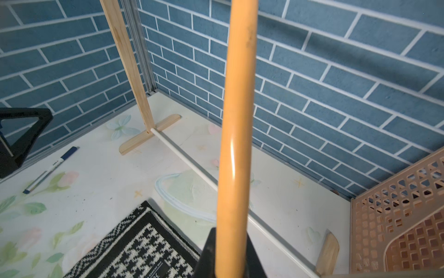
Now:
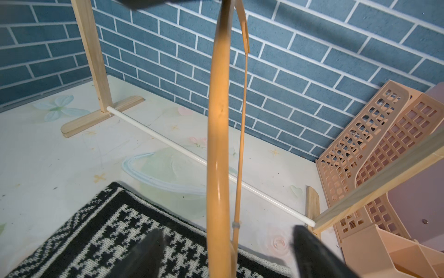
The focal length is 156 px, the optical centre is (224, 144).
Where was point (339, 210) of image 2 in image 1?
out of view
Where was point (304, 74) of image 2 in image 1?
[341, 108]
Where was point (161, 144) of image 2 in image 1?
[187, 165]
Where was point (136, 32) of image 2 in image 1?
[177, 58]
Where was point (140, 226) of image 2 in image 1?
[156, 244]
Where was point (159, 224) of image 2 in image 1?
[170, 246]
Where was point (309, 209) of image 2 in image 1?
[321, 261]
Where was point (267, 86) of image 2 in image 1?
[296, 115]
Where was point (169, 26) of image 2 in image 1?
[202, 54]
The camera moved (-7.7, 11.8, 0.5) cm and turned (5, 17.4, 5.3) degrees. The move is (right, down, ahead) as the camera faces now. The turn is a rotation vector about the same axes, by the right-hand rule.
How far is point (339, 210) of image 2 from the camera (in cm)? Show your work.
In image 1: out of view, so can't triangulate
Estimated depth ≈ 30.0 cm
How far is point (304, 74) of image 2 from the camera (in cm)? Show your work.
In image 1: (341, 108)
Lens distortion: small, but non-square pixels can throw off triangulation
Estimated depth ≈ 43.2 cm
